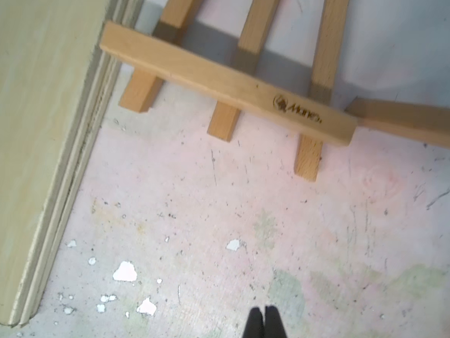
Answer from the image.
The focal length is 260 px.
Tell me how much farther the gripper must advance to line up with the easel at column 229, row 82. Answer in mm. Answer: About 132 millimeters
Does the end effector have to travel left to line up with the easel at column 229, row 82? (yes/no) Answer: Yes
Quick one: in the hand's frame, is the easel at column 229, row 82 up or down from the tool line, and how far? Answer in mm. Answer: Up by 57 millimeters
